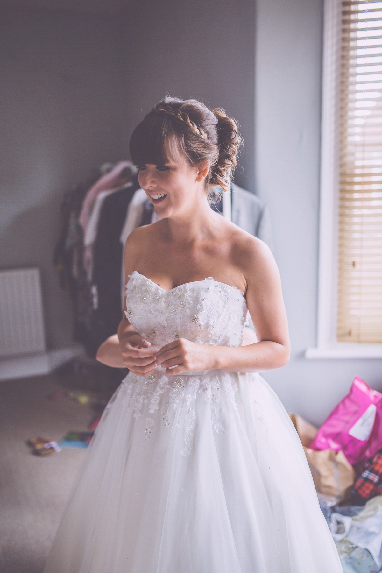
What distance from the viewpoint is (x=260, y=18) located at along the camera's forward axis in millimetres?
1723

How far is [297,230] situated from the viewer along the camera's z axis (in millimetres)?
1889

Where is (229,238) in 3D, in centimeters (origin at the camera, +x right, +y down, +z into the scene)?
(11, -13, 110)

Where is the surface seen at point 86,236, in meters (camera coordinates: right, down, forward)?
(-0.64, -0.30, 2.47)

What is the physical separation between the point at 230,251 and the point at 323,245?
0.97 meters

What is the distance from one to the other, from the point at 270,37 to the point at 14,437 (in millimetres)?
2474

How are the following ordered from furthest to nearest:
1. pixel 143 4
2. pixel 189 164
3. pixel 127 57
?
pixel 127 57 > pixel 143 4 > pixel 189 164

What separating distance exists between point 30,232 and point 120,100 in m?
1.25

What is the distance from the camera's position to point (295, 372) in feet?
6.49

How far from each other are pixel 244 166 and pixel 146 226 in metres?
0.85

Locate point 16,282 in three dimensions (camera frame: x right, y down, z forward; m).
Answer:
(-1.35, -0.03, 3.13)

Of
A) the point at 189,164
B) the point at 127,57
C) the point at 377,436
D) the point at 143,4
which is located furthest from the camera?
the point at 127,57

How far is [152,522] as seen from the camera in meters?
0.94

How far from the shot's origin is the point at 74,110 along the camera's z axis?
10.3 ft

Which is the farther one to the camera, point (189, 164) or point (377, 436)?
point (377, 436)

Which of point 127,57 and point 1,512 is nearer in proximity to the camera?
point 1,512

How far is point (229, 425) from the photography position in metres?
1.00

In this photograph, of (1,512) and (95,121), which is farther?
(95,121)

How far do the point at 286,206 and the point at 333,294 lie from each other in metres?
0.50

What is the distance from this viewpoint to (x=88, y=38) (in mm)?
3021

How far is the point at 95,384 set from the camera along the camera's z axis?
2945 millimetres

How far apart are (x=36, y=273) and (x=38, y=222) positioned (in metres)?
0.40

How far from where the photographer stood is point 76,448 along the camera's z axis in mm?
2230
